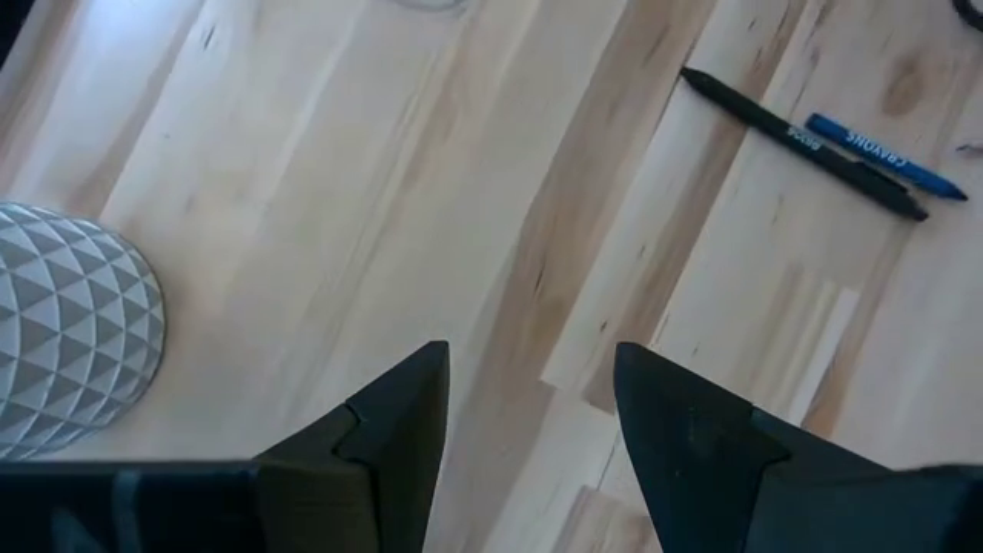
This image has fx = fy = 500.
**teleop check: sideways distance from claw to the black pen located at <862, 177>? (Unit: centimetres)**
right: 17.8cm

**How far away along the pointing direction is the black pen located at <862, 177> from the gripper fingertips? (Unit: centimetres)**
16.0cm

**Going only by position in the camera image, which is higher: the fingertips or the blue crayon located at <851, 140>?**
the blue crayon located at <851, 140>

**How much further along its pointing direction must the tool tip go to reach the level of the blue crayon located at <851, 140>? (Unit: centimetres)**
16.7cm

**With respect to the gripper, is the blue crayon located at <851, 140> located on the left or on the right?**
right

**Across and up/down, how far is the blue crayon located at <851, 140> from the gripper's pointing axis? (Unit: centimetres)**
right: 17.3cm, up: 3.7cm

